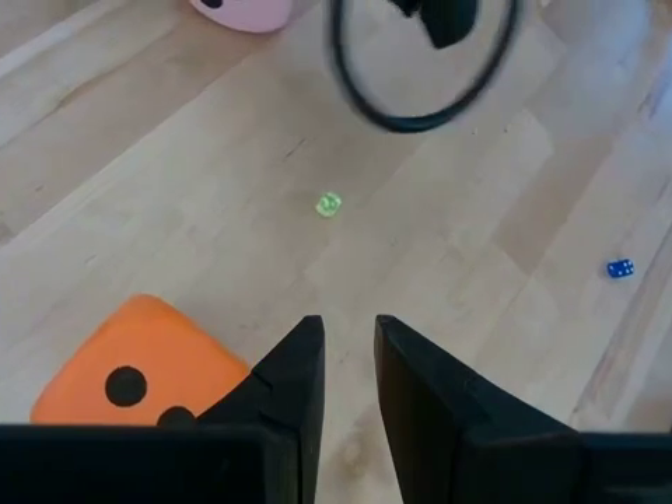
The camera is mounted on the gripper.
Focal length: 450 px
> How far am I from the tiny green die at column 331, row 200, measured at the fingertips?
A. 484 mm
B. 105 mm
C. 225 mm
C.
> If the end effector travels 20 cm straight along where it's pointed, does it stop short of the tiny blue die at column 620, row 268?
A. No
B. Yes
B.
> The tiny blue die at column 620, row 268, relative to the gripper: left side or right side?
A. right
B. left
A.
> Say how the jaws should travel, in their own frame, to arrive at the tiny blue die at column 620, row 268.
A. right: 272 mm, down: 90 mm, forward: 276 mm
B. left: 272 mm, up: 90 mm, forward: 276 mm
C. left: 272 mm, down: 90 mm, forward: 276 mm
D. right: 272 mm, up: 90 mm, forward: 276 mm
A.
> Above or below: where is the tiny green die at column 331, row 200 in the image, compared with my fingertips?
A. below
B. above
B.
